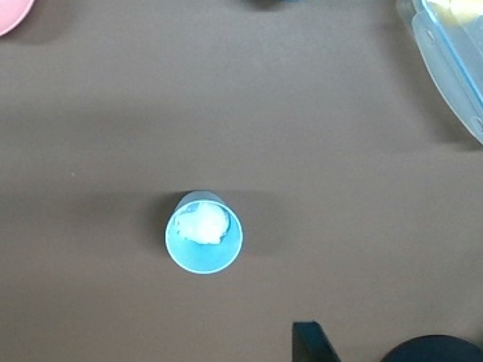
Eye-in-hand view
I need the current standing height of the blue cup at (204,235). 0.064 m
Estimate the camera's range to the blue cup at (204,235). 0.571 m
